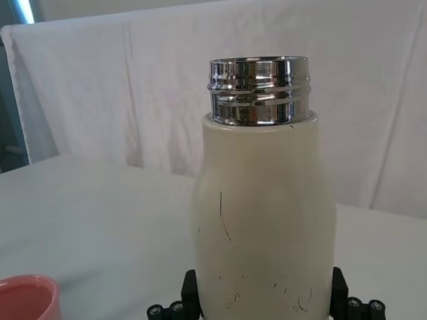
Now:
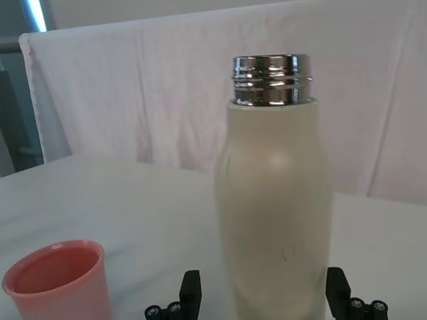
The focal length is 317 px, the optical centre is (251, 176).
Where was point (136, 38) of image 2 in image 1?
[124, 33]
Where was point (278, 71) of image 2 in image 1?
[266, 81]
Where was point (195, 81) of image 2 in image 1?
[186, 79]
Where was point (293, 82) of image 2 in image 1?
[286, 95]
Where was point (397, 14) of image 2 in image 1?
[408, 8]
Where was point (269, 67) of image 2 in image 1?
[255, 75]
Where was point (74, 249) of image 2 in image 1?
[26, 285]
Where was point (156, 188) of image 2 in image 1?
[142, 195]
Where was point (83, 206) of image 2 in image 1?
[60, 216]
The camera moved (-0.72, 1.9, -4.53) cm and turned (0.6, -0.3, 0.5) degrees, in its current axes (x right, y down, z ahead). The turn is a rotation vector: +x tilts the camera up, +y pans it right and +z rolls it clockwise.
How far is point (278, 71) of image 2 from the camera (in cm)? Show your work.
In image 1: (266, 81)
Lens distortion: small
Corrected for the turn = (266, 81) rotated by (-0.6, 0.3, -0.5) degrees = (267, 84)
Disparity in y = 84 − 71 = 13 px
Pixels from centre = 84 − 176 = -92 px
Depth = (focal length × move down − pixels from centre × move ahead) ÷ disparity = (317 × 1.9 − (-92) × (-4.53)) ÷ 13 = (602.3 − 416.76) ÷ 13 = 185.54 ÷ 13 = 14.3 cm
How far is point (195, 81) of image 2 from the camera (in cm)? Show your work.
In image 1: (186, 79)
Lens distortion: small
Corrected for the turn = (186, 79) rotated by (-0.6, 0.3, -0.5) degrees = (187, 83)
Disparity in x = 187 − 195 = -8 px, too small to triangulate
Depth by eye ≈ 66.2 cm
